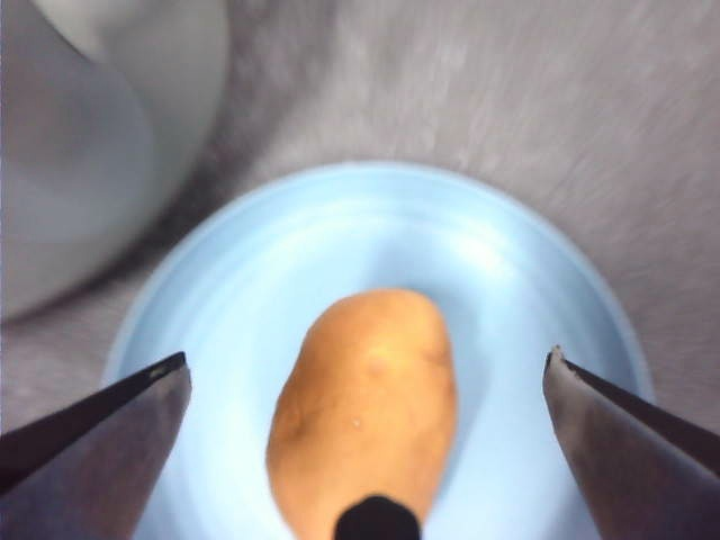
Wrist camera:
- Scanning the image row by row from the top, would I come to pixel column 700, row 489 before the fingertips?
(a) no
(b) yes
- a
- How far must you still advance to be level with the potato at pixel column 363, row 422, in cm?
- 1.0 cm
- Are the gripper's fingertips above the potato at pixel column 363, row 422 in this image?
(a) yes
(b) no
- a
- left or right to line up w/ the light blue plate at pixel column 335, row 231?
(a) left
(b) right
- a
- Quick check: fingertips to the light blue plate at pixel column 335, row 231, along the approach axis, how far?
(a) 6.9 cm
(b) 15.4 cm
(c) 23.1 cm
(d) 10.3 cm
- d
